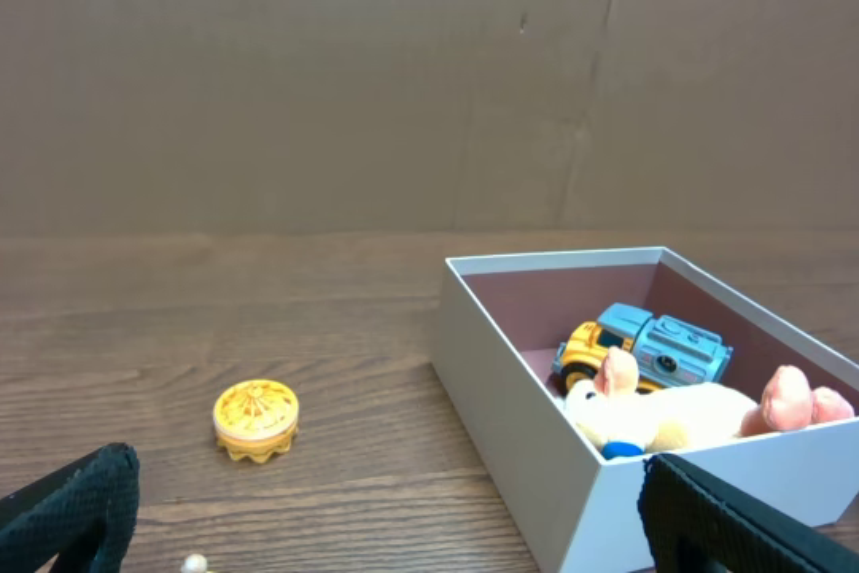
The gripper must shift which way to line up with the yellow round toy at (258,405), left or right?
That's left.

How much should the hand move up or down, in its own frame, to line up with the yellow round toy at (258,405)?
Move 0.132 m down.

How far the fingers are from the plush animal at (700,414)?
Around 0.260 m, I'd say.

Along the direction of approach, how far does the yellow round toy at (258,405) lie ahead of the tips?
Approximately 0.183 m.

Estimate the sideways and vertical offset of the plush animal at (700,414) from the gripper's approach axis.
You'd move 0.173 m right and 0.117 m down.

